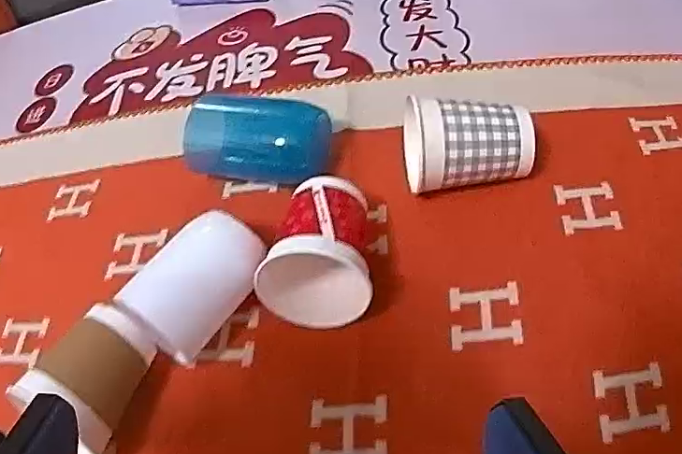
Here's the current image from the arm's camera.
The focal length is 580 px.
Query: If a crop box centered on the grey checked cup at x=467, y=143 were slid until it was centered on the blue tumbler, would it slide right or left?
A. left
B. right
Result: A
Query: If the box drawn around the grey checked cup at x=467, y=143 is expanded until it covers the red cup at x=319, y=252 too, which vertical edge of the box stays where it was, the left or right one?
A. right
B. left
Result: A
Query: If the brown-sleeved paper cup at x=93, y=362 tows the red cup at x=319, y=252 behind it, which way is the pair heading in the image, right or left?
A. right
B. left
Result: B
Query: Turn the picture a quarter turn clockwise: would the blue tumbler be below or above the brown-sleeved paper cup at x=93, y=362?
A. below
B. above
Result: A
